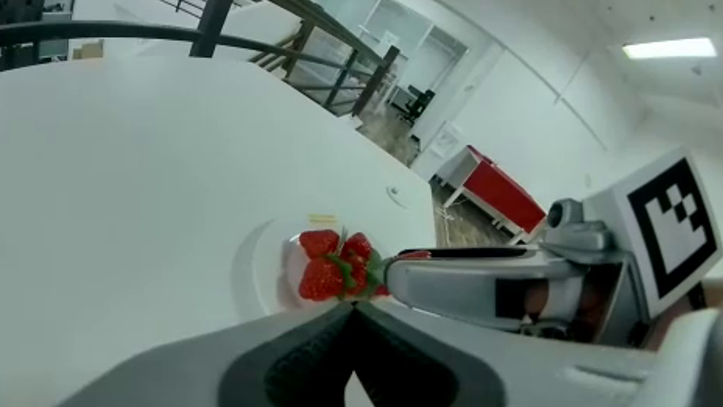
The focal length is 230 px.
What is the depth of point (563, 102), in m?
2.567
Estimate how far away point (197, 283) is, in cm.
13.7
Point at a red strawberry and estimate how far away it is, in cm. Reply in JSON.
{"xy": [321, 283], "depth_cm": 16.4}
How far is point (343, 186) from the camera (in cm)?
34.8
